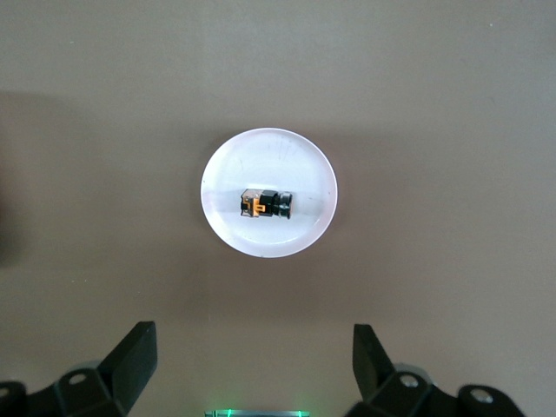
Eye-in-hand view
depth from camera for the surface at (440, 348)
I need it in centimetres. Roughly 57.2 cm
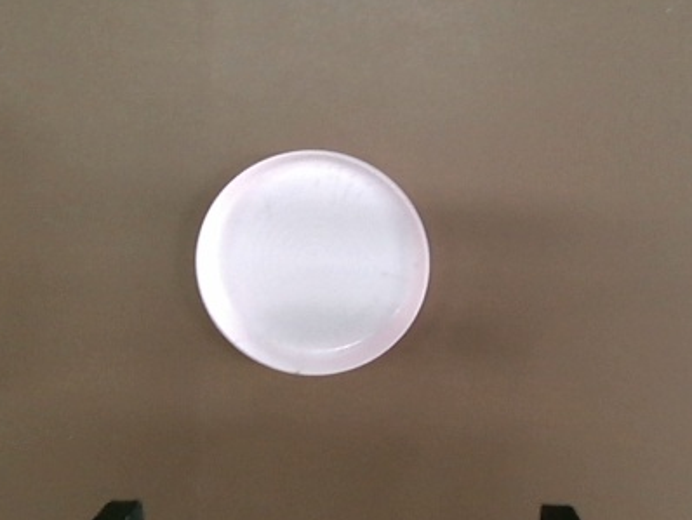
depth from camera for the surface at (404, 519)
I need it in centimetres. Roughly 61.5 cm
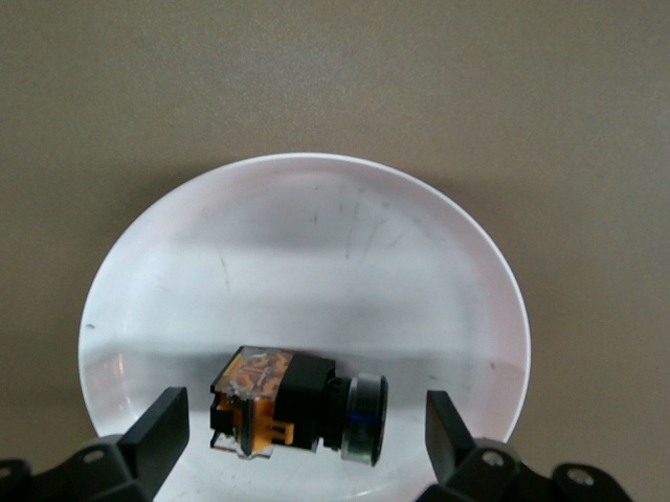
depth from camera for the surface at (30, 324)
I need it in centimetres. Roughly 17.6 cm
